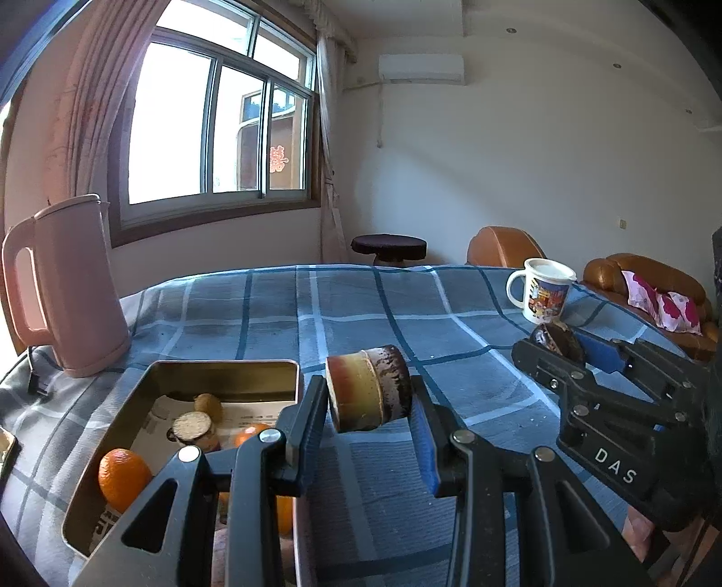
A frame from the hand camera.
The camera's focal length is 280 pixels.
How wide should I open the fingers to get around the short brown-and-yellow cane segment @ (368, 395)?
0.031 metres.
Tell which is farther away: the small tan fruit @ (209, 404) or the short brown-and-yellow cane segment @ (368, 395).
The small tan fruit.
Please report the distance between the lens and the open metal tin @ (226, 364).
0.219 metres.
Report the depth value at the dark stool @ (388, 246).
2.094 metres.
